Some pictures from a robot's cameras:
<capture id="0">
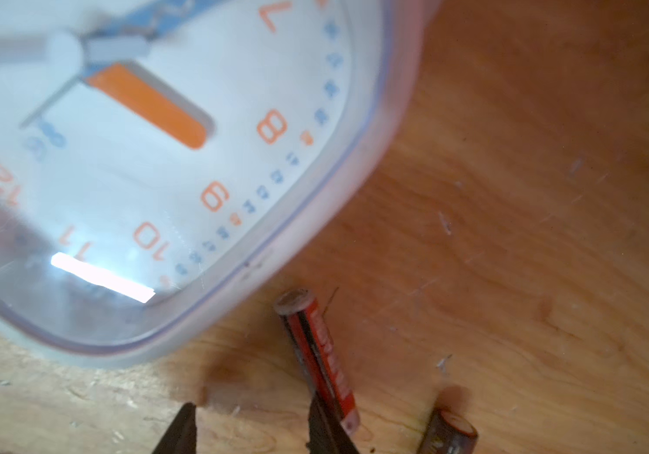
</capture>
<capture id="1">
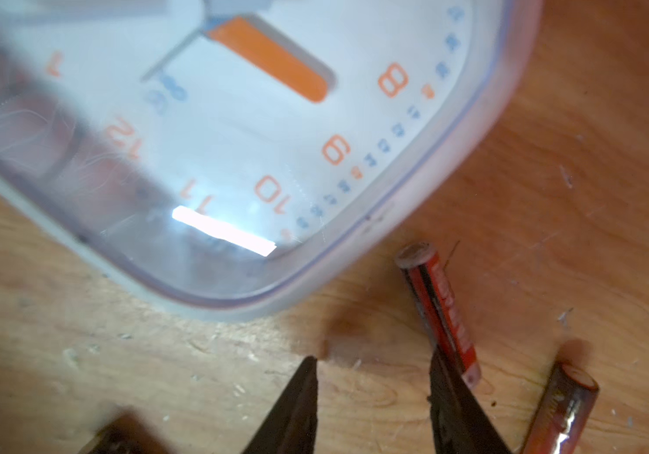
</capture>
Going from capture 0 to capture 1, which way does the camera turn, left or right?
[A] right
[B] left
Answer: B
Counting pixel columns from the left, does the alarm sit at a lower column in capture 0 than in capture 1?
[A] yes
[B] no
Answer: A
